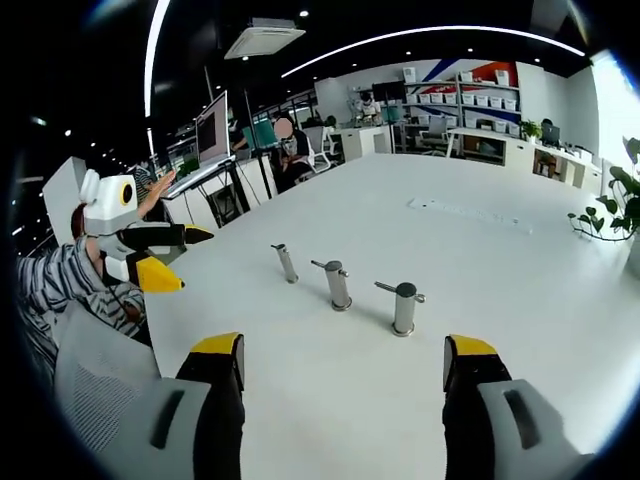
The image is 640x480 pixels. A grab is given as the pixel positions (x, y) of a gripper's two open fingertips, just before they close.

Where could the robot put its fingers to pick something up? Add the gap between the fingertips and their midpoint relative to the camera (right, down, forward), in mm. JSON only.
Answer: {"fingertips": [[275, 273], [294, 254]], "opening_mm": 47, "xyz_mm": [-71, 28, 304]}

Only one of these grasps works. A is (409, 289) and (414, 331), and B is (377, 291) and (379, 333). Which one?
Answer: A

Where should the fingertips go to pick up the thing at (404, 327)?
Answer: [[371, 312], [443, 309]]

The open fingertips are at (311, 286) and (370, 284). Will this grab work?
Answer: Yes

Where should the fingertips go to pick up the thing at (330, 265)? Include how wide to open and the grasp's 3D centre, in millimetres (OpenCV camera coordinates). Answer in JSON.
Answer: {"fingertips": [[323, 286], [357, 285]], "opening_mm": 40, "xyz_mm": [8, 48, 244]}

